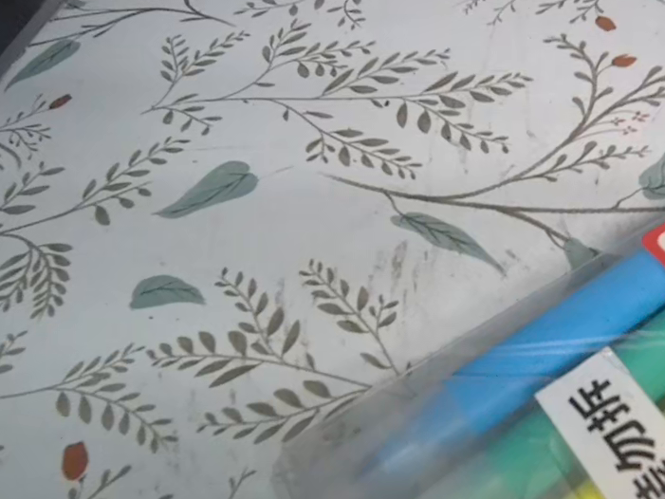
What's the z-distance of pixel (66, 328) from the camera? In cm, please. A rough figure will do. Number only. 21
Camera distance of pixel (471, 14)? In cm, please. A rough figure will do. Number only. 26
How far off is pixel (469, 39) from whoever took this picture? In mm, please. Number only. 250
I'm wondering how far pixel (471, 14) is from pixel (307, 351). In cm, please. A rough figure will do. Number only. 15
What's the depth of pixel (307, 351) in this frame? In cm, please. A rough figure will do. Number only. 18
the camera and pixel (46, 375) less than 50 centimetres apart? Yes.
